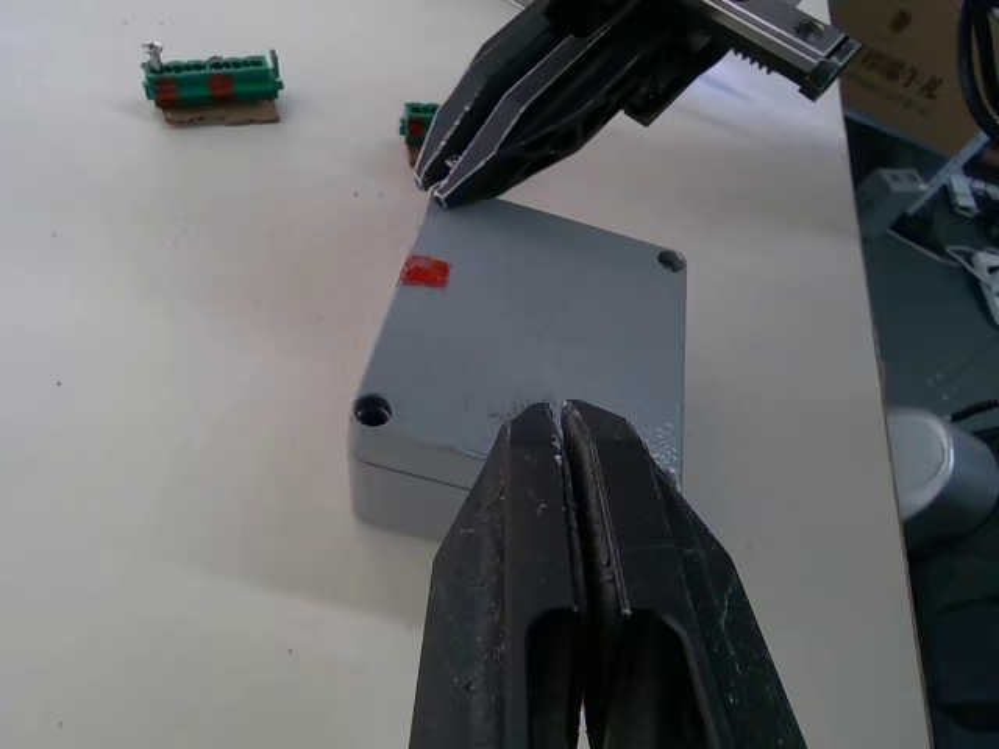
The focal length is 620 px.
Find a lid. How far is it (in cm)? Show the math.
Pixel: (539, 334)
Edges: (378, 341), (683, 349)
Apparent size = √((683 − 378)² + (349 − 341)²) = 305 px
Real size ≈ 7.2 cm
Distance from the camera = focal length × real size / apparent size = 620 × 7.2 / 305 = 14.6 cm
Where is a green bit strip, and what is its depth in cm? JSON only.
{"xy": [216, 83], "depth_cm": 22.6}
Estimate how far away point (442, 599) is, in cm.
6.1
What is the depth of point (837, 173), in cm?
31.2
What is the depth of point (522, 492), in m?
0.069
